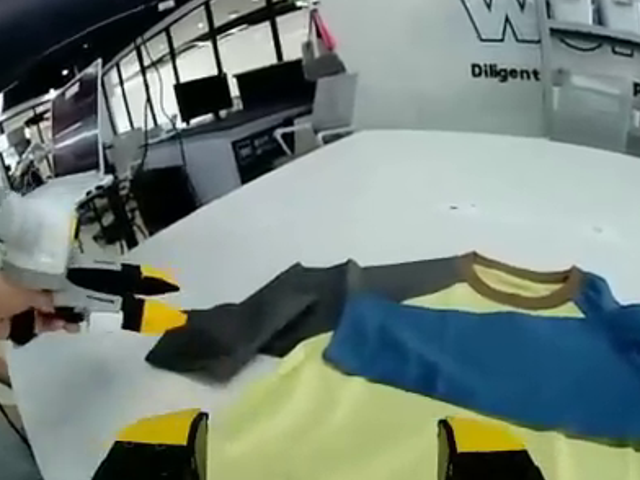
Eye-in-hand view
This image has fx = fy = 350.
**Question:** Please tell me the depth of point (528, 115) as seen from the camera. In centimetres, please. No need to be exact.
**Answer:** 212 centimetres or so.

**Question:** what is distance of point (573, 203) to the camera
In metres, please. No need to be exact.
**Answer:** It's roughly 0.46 metres from the lens.

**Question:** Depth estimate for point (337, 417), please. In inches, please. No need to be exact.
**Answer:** About 9 inches from the camera.

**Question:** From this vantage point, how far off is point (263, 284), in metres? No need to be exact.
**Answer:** 0.40 metres, roughly.

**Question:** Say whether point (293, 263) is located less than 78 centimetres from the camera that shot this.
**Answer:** Yes

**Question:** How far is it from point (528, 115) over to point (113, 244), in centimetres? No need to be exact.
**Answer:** 367 centimetres or so.

